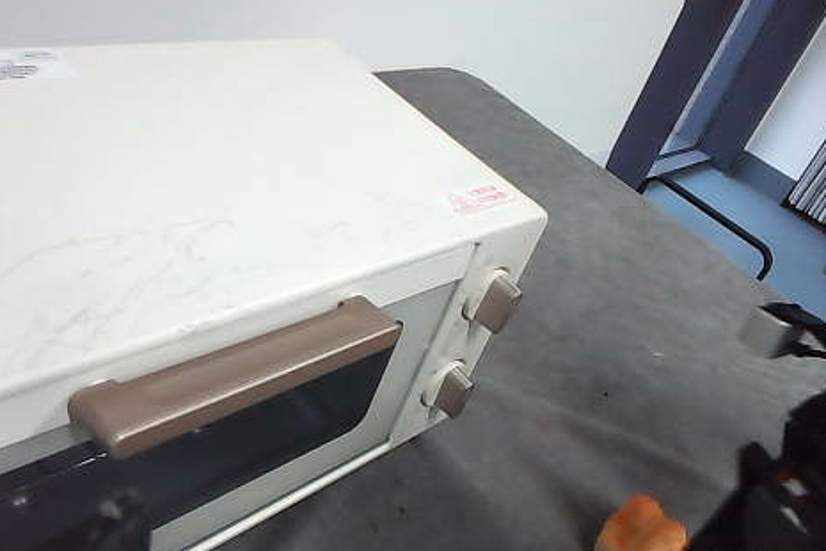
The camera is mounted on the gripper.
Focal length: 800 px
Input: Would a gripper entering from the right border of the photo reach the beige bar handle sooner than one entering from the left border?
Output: no
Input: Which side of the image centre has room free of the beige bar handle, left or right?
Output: right
